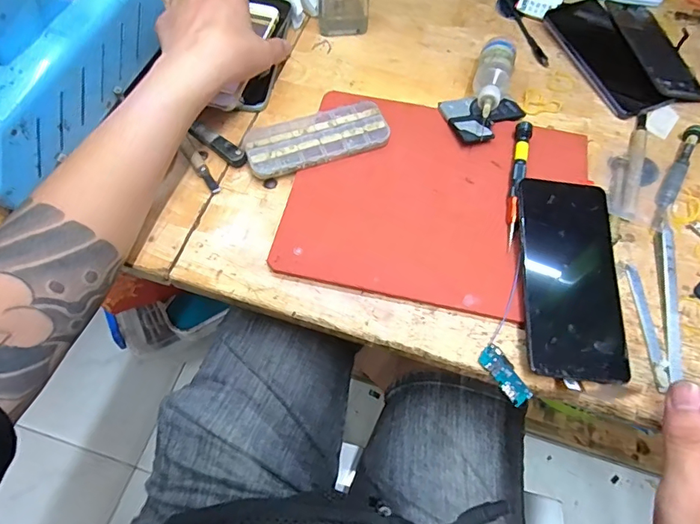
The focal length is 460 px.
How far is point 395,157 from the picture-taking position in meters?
0.407

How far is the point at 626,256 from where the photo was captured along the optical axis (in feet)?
1.234

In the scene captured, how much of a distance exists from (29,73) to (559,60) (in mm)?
484

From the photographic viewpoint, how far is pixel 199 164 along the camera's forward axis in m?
0.398

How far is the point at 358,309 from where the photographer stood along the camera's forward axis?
35.1cm

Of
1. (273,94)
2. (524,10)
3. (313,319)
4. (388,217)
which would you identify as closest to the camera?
(313,319)

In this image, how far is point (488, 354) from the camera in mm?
331

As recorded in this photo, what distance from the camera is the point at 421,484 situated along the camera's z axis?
1.452ft

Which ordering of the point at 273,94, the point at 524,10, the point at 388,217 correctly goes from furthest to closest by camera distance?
the point at 524,10, the point at 273,94, the point at 388,217

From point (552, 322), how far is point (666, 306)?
0.102 m

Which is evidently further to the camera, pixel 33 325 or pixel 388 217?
pixel 388 217

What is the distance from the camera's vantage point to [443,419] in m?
0.476

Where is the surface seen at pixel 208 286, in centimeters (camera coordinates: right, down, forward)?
(-11.1, 1.9, 36.0)

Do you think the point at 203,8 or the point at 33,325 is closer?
the point at 33,325

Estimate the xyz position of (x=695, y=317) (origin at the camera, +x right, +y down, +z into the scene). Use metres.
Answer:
(0.266, 0.043, 0.352)

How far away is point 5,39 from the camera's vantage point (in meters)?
0.336

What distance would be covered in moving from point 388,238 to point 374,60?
8.43 inches

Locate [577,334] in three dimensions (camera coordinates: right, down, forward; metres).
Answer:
(0.163, 0.052, 0.328)

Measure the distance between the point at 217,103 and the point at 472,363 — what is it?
12.02 inches

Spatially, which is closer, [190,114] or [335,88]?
[190,114]

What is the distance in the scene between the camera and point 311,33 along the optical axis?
0.492 metres

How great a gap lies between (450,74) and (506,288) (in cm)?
24.1

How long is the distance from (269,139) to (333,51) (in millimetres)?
149
